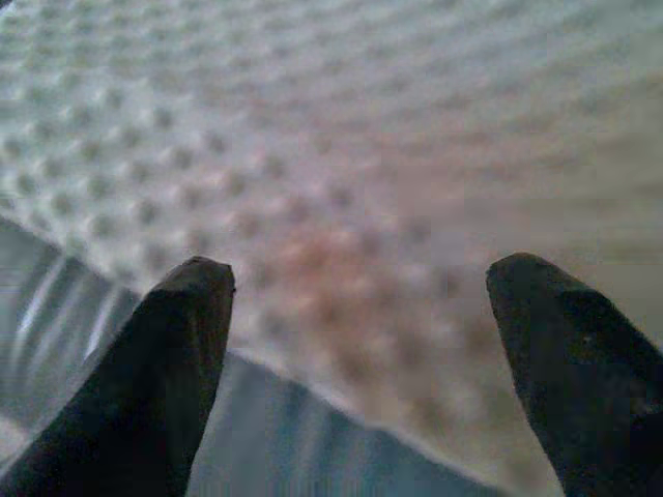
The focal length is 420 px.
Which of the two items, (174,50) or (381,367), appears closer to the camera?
(381,367)

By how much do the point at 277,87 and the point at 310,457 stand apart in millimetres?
148

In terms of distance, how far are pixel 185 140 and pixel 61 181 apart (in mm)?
58

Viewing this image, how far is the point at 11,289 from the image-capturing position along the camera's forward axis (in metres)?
0.19

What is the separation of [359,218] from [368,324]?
36 mm

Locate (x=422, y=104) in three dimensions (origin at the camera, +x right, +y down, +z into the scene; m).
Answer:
(0.038, -0.057, 0.170)

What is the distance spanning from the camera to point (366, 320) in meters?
0.13

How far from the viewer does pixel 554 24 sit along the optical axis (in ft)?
0.57

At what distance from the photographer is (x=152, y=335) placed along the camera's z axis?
0.06 metres

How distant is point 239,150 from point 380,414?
109 mm

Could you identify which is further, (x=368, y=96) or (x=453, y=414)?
(x=368, y=96)

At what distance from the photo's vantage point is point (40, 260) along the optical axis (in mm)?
193

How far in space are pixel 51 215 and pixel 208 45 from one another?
10.8cm

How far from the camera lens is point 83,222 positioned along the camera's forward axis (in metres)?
0.17

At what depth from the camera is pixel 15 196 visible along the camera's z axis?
0.18m

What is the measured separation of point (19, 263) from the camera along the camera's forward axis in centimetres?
19.6

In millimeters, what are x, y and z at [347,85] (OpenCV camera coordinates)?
(7, -68, 180)

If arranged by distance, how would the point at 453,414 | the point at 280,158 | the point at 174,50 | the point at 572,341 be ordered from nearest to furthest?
the point at 572,341, the point at 453,414, the point at 280,158, the point at 174,50

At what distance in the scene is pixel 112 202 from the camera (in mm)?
167

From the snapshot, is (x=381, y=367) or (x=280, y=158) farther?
(x=280, y=158)

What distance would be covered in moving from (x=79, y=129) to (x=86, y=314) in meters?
0.08

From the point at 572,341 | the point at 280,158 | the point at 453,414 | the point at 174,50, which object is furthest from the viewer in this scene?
the point at 174,50

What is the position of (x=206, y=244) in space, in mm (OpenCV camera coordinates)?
(-45, 1, 150)
